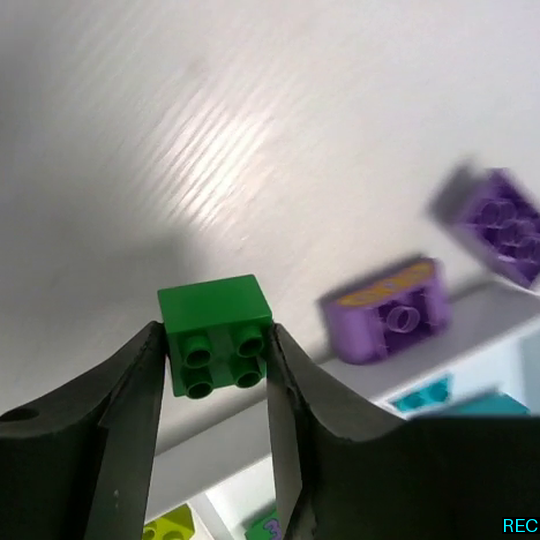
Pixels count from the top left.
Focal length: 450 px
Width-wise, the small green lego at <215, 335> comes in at 31mm.
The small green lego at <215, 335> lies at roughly 137mm from the camera.
